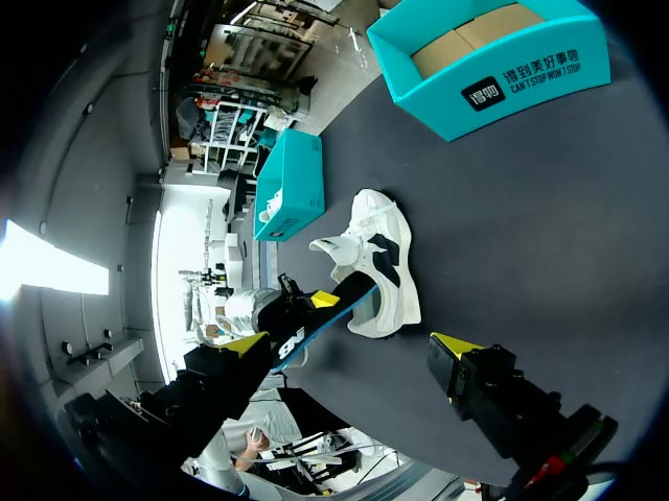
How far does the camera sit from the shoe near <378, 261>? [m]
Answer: 0.36
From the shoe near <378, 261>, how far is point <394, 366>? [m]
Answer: 0.23
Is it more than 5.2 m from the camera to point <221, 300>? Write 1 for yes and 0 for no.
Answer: 0
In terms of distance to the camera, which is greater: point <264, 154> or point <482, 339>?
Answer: point <264, 154>
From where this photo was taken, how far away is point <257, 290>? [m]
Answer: 0.45
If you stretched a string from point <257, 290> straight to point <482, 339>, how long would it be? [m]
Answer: 0.44
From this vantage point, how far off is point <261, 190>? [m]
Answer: 0.90
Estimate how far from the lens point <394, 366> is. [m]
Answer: 0.41
